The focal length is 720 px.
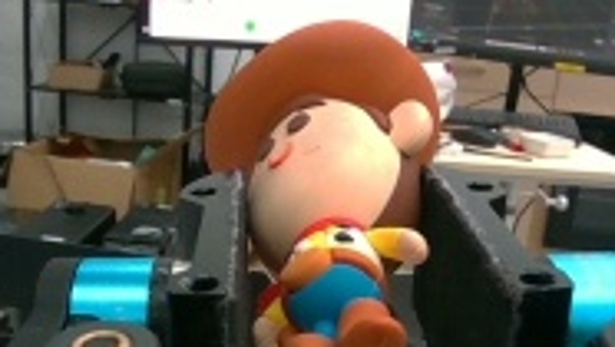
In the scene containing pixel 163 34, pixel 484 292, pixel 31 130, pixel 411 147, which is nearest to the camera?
pixel 484 292

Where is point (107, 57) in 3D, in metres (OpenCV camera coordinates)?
(-0.894, -0.514, 3.172)

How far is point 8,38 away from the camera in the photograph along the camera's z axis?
122.29 inches

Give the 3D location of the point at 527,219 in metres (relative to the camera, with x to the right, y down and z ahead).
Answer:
(0.738, 0.159, 2.474)

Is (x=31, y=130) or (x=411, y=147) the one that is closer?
(x=411, y=147)

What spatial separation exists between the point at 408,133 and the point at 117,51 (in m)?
3.199

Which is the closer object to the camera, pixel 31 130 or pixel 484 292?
pixel 484 292

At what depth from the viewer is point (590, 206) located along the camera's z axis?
2.444m

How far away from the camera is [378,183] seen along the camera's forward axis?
0.349ft

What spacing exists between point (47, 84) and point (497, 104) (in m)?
1.784

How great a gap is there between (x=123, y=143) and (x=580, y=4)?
1761 mm

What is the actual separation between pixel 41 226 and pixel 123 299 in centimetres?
164.4

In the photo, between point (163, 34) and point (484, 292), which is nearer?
point (484, 292)

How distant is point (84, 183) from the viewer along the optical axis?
242.7 centimetres

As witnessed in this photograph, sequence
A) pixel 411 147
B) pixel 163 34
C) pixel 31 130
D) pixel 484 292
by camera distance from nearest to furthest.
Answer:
pixel 484 292
pixel 411 147
pixel 163 34
pixel 31 130

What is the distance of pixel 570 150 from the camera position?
147.2 centimetres

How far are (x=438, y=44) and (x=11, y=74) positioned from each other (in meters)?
2.152

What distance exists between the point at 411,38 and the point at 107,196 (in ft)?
3.997

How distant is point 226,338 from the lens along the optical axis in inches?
2.97

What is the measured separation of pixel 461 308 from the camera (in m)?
0.092

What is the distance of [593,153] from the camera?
1534 mm

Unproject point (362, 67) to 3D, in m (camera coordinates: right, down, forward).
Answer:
(0.010, -0.019, 0.134)

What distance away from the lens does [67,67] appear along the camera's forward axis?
9.505 feet
